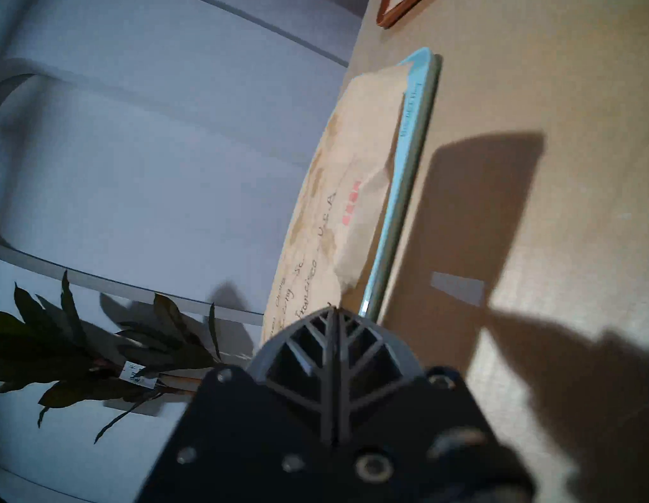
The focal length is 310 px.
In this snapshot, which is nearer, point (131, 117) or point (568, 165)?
point (568, 165)

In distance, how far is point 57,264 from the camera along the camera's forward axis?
1251 millimetres

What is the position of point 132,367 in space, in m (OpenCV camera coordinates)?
(-0.685, 0.419, 1.063)

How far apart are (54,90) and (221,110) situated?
799 millimetres

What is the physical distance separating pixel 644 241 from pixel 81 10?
5.823 ft

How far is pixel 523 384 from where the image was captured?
0.133m

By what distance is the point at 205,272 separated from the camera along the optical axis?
148.5cm

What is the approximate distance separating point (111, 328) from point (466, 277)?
1.404 m

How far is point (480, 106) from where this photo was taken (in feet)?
0.656

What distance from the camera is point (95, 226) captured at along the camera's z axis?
129.6 cm

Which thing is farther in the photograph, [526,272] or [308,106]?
[308,106]

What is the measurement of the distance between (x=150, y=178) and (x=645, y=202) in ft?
5.199

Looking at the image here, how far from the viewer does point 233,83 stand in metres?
1.268

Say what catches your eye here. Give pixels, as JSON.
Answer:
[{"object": "envelope", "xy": [338, 195]}]

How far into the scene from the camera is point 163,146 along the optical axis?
1351 millimetres

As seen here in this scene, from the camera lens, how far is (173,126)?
135.4 cm

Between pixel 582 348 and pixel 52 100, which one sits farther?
pixel 52 100

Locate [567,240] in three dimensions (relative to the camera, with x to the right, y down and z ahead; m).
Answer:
(0.113, -0.004, 0.129)
